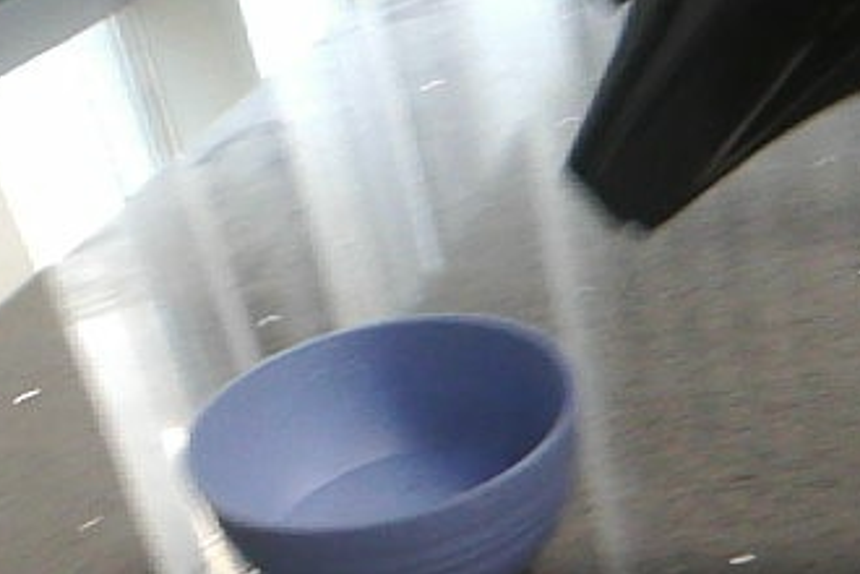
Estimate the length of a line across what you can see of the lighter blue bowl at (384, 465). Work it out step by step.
True span ≈ 12.4 cm
Edge pixels: (220, 520), (575, 424)
Apparent span = √((575 - 220)² + (520 - 424)²) = 368 px
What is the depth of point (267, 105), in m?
1.110
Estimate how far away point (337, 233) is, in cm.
81.6
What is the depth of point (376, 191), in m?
0.867
